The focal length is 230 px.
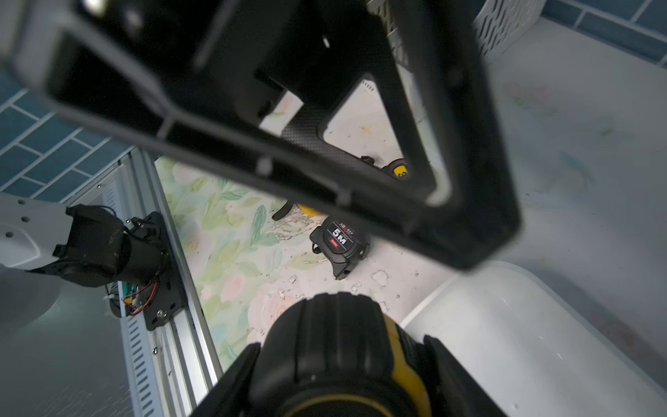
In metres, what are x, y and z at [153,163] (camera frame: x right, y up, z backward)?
(-0.402, 0.105, -0.518)

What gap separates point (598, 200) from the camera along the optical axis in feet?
0.92

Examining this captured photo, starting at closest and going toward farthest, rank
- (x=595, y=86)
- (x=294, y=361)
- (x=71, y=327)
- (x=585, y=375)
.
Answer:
(x=294, y=361) < (x=585, y=375) < (x=595, y=86) < (x=71, y=327)

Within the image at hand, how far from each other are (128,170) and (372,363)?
0.68m

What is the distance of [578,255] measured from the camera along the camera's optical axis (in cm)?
26.7

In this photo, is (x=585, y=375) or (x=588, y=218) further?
(x=588, y=218)

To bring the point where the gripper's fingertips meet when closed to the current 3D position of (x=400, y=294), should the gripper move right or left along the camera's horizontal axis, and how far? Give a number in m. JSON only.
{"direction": "right", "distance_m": 0.084}

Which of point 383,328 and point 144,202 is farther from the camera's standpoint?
point 144,202

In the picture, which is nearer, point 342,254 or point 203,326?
point 342,254

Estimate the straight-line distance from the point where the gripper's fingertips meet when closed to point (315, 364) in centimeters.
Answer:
3.4

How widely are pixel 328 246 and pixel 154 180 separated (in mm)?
436

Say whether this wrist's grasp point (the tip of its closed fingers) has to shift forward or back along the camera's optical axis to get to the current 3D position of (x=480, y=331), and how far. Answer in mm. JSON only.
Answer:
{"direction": "forward", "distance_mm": 169}

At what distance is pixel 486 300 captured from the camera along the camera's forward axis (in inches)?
10.71

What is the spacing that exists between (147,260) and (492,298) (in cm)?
49.1

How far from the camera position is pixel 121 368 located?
0.37 meters

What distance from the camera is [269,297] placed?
0.34 metres

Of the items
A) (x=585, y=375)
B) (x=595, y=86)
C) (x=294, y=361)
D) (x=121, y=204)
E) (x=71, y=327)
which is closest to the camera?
(x=294, y=361)

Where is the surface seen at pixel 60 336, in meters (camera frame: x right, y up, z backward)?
(-0.491, -0.204, -0.418)

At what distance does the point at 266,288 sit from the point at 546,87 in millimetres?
501

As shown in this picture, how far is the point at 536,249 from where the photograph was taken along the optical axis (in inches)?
11.00

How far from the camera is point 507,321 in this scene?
261mm

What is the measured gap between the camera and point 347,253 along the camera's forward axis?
29.3cm

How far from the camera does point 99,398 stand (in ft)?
1.18

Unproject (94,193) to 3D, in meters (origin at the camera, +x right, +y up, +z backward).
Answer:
(-0.552, 0.044, -0.536)

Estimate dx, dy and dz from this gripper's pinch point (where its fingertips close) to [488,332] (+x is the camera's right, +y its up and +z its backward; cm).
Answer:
(17.2, -7.3, -16.7)

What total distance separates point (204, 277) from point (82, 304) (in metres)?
0.26

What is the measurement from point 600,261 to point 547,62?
288 mm
